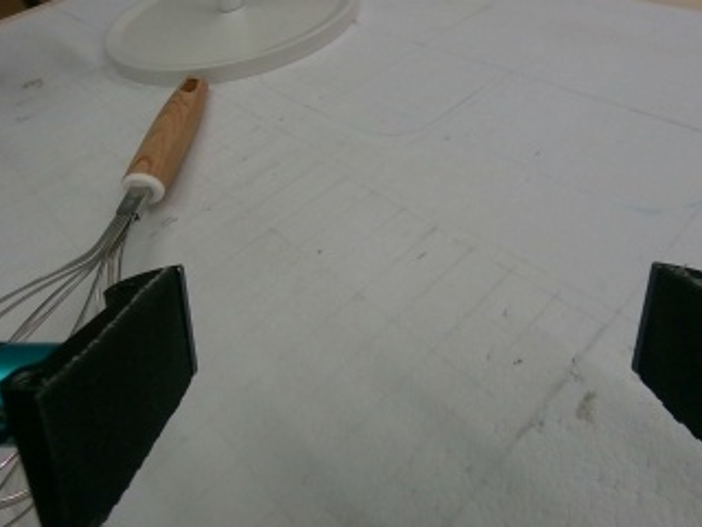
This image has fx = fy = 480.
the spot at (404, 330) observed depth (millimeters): 171
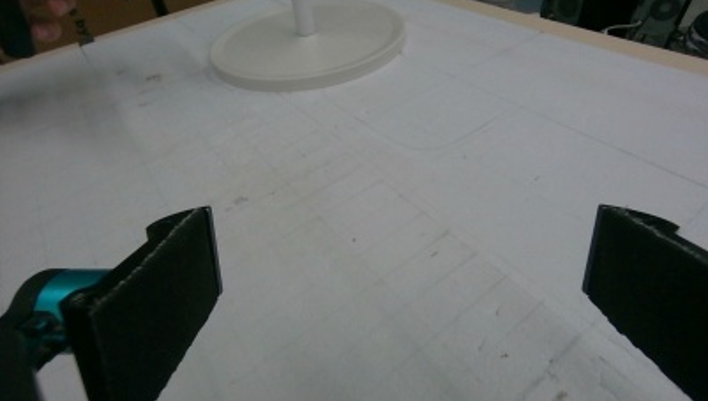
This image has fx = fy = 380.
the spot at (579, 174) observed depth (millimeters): 224
